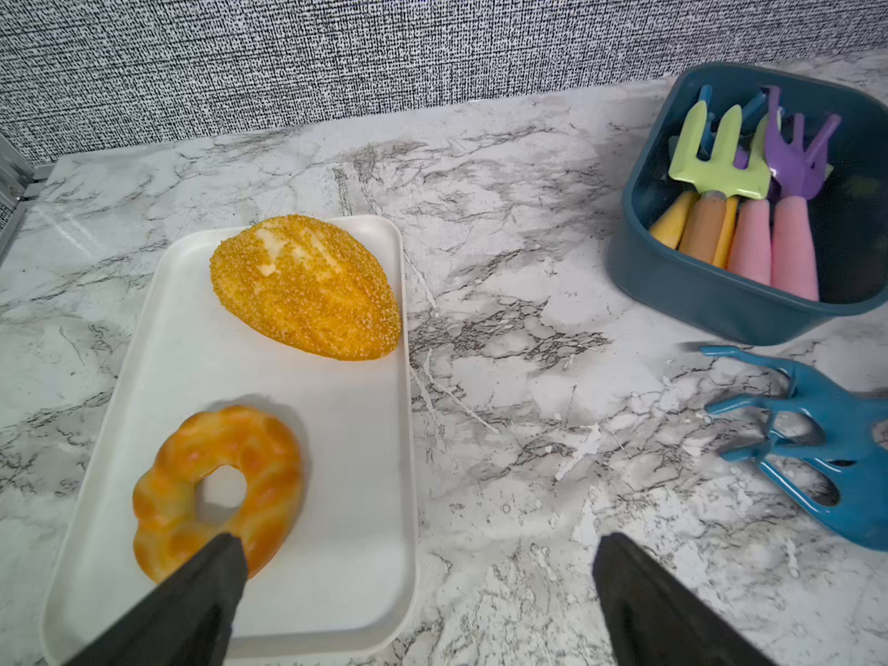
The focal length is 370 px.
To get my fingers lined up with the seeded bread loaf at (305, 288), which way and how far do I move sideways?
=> My estimate is 7.3cm to the left.
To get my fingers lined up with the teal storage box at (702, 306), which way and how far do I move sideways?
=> My estimate is 20.0cm to the right.
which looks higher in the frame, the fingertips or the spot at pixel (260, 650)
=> The fingertips are higher in the frame.
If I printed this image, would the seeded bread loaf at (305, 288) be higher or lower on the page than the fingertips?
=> In the image, the seeded bread loaf at (305, 288) appears higher than the fingertips.
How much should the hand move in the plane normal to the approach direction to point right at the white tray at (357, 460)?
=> It's 3.7cm to the left and 9.3cm down in the gripper's frame.
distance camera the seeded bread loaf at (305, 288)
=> 25.7cm or so.
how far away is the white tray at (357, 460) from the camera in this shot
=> Its depth is about 25.0cm.
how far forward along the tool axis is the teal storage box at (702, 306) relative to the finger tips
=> The teal storage box at (702, 306) is 17.7cm ahead.
